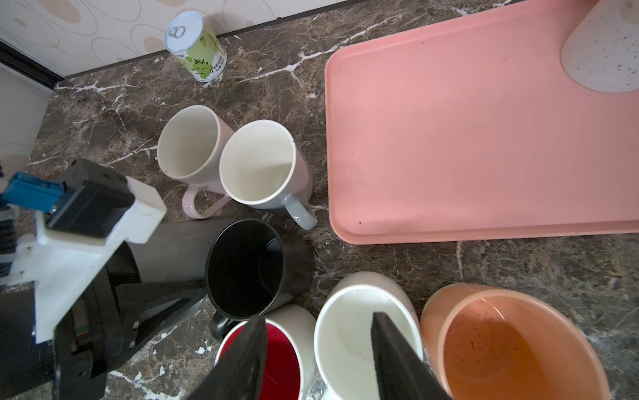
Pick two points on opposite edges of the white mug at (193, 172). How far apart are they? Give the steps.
Real size ≈ 12.0 cm
Edges: (192, 218), (196, 105)
Size in pixels = sqrt((196 - 192)^2 + (218 - 105)^2) = 113 px
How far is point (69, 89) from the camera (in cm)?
50.9
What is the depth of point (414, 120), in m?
0.29
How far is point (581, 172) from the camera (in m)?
0.23
